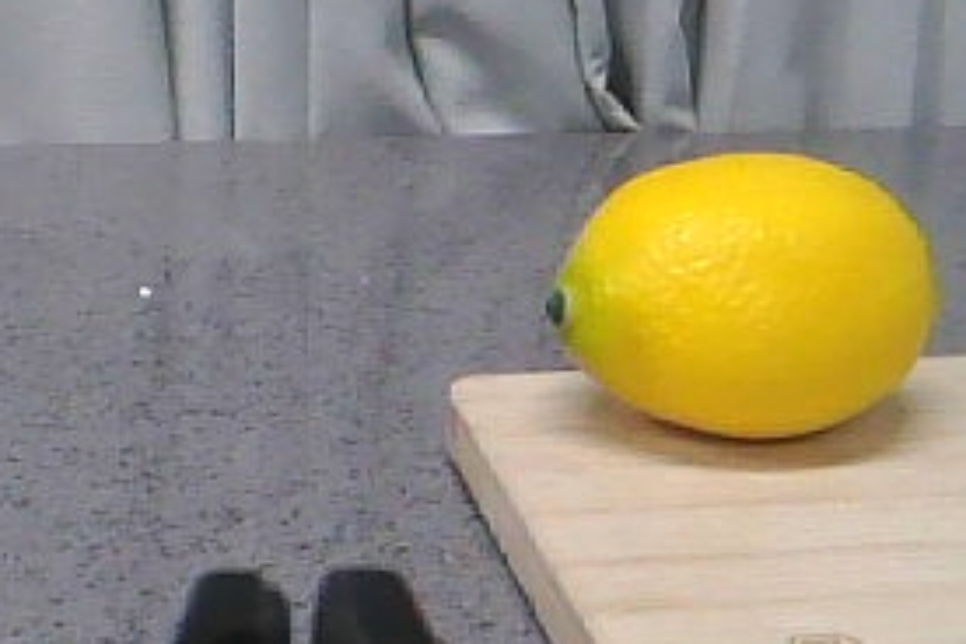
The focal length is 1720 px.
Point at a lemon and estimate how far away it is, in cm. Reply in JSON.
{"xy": [747, 292], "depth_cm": 36.7}
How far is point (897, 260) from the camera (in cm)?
37.9
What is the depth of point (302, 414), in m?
0.462
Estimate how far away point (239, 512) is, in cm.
40.5
